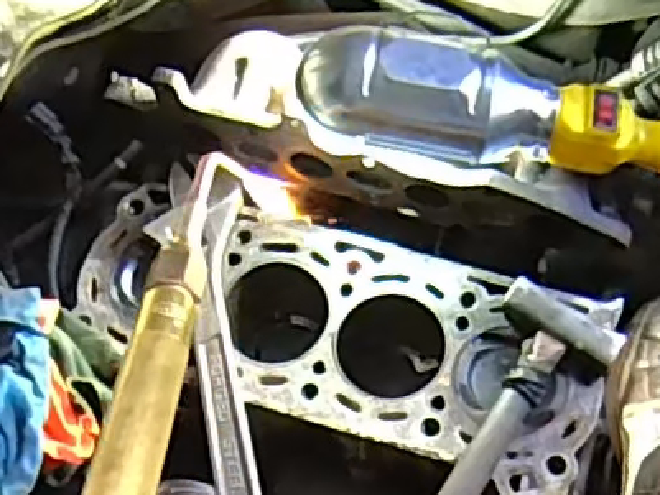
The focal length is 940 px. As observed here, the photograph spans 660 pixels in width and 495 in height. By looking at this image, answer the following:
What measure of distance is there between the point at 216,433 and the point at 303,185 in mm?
185

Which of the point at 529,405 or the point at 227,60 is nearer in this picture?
the point at 529,405

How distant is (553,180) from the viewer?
0.615 metres

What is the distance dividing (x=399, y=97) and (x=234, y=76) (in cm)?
15.1

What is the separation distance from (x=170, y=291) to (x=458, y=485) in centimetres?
24.1

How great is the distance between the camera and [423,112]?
0.575 meters

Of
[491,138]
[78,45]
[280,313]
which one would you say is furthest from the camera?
[78,45]

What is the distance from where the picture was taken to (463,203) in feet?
2.085

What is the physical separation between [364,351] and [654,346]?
0.219m

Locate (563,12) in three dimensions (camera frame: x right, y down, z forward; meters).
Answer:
(0.199, -0.201, 0.797)

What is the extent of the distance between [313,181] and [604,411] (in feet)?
0.850

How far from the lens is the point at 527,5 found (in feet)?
2.699

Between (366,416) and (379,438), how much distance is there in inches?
0.67

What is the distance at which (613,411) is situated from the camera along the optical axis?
627 mm

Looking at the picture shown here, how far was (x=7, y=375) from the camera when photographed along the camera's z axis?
0.555 metres

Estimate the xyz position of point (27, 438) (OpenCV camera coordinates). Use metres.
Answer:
(-0.176, 0.112, 0.554)

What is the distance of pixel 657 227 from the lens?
68.9 centimetres

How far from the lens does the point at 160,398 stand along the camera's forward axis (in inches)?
15.91

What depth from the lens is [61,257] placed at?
724 millimetres

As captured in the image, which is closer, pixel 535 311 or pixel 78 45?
pixel 535 311

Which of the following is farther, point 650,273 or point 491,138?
point 650,273

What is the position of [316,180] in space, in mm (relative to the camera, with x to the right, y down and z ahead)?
(-9, -48, 669)

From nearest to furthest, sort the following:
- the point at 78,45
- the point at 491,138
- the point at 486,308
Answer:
the point at 491,138 < the point at 486,308 < the point at 78,45
